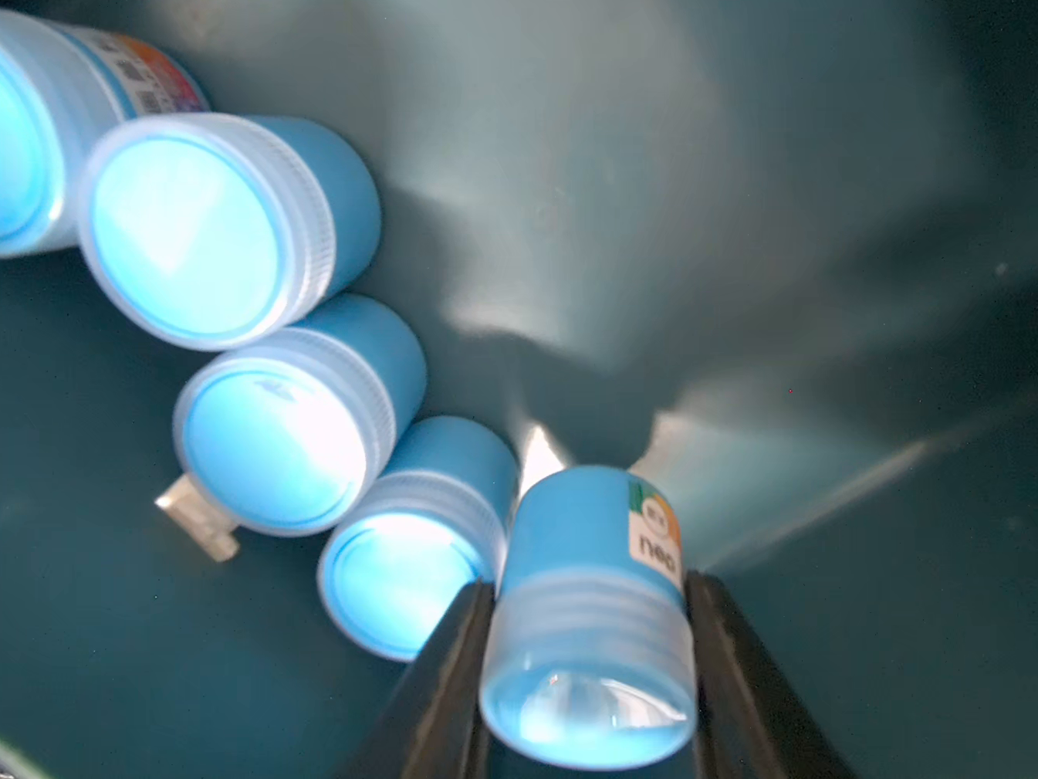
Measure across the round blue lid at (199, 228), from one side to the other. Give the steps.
Real size ~ 3.2 cm
Edge pixels: (113, 285), (256, 191)
Apparent size = sqrt((256 - 113)**2 + (285 - 191)**2) = 171 px
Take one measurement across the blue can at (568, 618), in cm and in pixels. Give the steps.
Real size ~ 3.2 cm
Edge pixels: (492, 618), (687, 618)
Apparent size = 687 - 492 = 195 px
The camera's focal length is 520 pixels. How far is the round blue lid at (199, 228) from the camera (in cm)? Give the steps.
Distance from the camera = focal length * real size / apparent size = 520 * 3.2 / 171 = 9.7 cm
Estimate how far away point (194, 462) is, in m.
0.108
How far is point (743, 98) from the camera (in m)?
0.107
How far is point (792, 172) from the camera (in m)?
0.112
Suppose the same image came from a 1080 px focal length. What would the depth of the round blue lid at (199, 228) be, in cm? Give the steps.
Distance from the camera = focal length * real size / apparent size = 1080 * 3.2 / 171 = 20.2 cm
